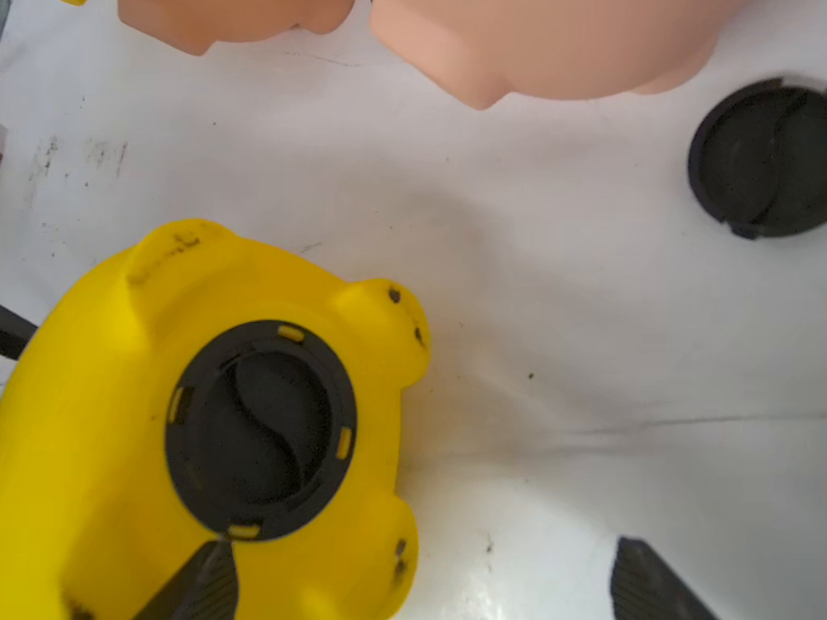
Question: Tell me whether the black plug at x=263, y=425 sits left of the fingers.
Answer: Yes.

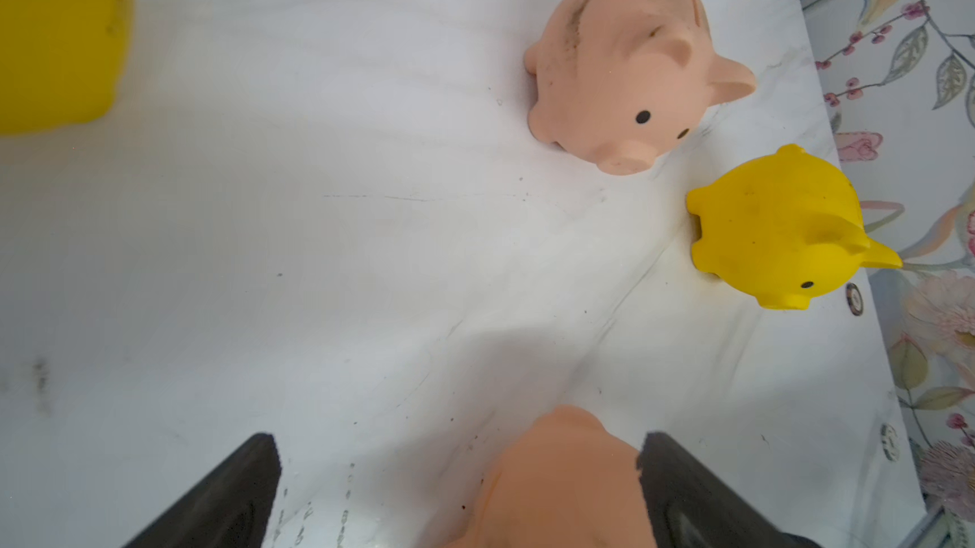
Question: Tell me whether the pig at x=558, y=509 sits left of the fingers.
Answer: No.

